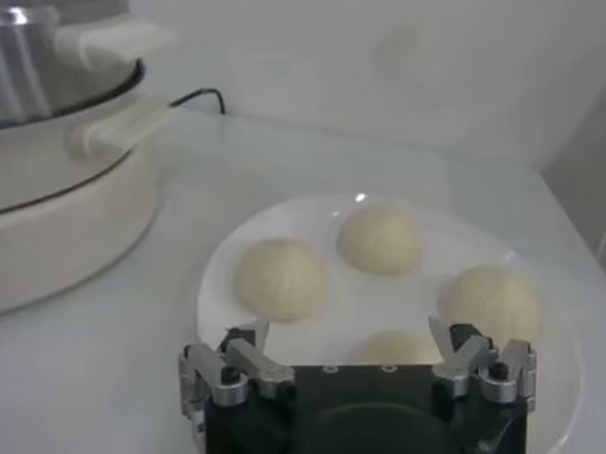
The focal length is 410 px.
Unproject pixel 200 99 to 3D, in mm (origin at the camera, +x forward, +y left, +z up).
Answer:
(663, 161, 202)

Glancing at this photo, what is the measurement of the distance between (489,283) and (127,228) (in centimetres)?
32.3

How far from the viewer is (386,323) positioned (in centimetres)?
34.3

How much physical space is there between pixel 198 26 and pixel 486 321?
55.0 cm

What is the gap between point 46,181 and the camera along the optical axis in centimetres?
29.0

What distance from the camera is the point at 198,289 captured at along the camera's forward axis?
36.5cm

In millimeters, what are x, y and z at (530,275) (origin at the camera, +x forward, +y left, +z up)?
(378, -219, -47)

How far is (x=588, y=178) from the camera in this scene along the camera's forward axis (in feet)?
2.05

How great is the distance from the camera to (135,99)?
0.34 m

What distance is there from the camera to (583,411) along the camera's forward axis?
28.7 centimetres

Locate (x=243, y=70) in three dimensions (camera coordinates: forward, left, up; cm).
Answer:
(62.6, 8.8, 23.5)

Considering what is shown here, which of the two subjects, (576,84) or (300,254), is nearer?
(300,254)

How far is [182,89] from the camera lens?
0.66 meters

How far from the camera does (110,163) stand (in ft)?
1.09

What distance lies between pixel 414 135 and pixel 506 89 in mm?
146

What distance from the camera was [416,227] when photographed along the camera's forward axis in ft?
1.44

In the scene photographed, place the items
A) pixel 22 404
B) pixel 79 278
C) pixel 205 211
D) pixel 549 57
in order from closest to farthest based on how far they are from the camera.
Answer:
1. pixel 22 404
2. pixel 79 278
3. pixel 205 211
4. pixel 549 57

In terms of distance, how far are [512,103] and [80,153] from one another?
0.56 metres

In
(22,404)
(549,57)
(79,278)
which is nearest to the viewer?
(22,404)

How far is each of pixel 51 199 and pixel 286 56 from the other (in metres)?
0.41

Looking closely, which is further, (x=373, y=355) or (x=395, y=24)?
(x=395, y=24)

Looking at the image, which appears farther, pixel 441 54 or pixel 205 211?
pixel 441 54

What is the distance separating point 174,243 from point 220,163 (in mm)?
167
